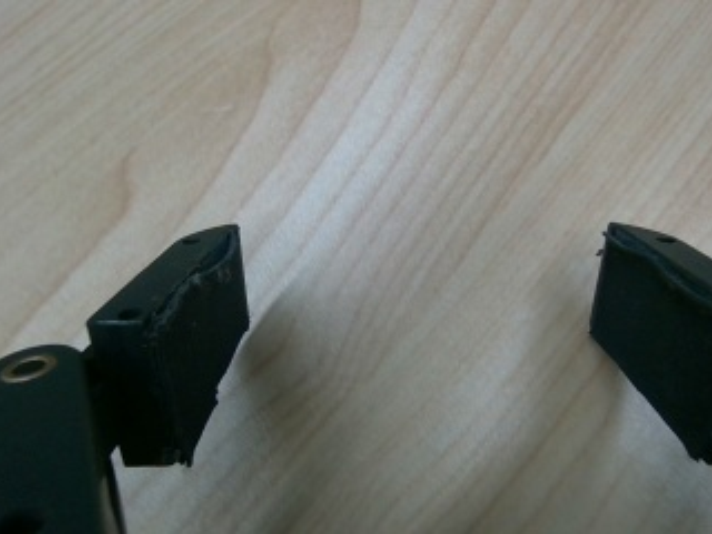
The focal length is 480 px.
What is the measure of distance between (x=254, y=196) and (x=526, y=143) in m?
0.07

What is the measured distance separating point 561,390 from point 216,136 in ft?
0.34

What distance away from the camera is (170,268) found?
8.0 centimetres

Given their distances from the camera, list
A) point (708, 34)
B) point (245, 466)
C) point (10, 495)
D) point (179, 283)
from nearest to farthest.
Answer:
point (10, 495) < point (179, 283) < point (245, 466) < point (708, 34)

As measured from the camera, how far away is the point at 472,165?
11.7cm

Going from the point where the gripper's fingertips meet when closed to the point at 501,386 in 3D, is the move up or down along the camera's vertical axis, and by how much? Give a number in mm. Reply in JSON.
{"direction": "down", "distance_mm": 22}

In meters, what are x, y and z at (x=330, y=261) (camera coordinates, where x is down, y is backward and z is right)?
(-0.001, -0.111, -0.006)

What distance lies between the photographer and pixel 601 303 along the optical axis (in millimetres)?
90

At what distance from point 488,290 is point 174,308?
0.07 meters

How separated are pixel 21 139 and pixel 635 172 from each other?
0.521 feet

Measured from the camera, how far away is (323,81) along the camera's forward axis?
132 mm

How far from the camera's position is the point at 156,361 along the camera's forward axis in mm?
67

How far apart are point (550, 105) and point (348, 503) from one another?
105mm

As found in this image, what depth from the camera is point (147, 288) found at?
7.4 centimetres

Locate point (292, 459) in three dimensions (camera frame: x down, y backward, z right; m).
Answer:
(0.038, -0.096, -0.012)

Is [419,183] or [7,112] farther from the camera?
[7,112]

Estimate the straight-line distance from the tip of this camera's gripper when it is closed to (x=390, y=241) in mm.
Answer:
12

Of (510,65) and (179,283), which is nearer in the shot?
(179,283)

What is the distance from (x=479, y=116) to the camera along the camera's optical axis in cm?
12.2

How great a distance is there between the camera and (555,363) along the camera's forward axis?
9.7 centimetres

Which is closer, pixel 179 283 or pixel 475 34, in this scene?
pixel 179 283

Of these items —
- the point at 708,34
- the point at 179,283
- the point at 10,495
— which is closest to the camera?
the point at 10,495

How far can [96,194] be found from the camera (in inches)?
4.93

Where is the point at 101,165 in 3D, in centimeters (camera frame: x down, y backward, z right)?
(-2.6, -12.9, -6.5)

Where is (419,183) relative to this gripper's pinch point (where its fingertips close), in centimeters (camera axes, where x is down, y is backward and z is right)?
(-2.2, -0.6, -0.2)

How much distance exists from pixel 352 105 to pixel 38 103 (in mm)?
88

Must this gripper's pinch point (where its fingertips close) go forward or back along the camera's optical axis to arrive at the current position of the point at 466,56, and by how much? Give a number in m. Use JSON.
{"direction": "forward", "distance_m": 0.019}
